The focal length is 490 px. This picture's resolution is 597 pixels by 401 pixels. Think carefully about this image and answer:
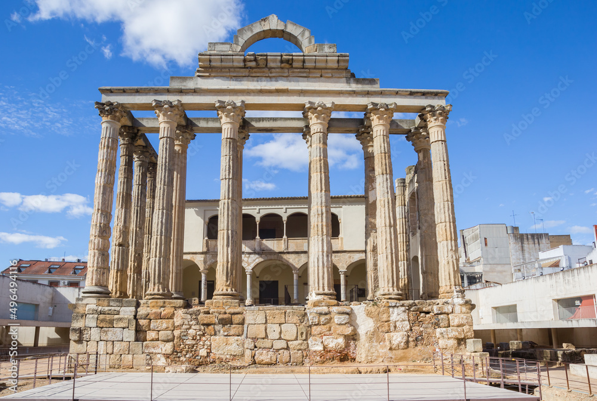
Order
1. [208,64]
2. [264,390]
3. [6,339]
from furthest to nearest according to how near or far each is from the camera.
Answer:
[6,339] → [208,64] → [264,390]

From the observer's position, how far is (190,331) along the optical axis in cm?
1611

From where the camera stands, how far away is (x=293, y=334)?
15.9 meters

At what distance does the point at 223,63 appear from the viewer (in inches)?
730

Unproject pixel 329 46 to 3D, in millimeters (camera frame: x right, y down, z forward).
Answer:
(1213, -5973, 18859)

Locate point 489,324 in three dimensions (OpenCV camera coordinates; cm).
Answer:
(1281, 836, 3272)

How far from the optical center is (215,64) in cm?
1853

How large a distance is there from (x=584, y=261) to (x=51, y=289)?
38721 millimetres

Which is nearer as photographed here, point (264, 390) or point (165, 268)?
point (264, 390)

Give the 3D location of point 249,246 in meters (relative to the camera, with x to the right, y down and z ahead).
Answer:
(-3.28, 3.04, 32.41)

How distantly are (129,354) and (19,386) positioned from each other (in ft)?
11.2

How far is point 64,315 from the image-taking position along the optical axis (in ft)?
120

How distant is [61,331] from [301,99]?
29.0 metres

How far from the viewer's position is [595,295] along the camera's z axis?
77.5ft

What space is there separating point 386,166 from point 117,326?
1089 cm

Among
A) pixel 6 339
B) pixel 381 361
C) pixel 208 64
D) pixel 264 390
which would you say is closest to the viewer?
pixel 264 390

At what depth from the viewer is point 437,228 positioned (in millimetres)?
17953

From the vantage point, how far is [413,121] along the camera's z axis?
20.4m

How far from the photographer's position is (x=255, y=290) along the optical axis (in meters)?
33.7

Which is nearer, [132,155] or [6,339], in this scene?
[132,155]

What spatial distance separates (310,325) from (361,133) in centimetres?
830

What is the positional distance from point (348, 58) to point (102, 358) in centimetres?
1377

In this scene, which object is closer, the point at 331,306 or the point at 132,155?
the point at 331,306
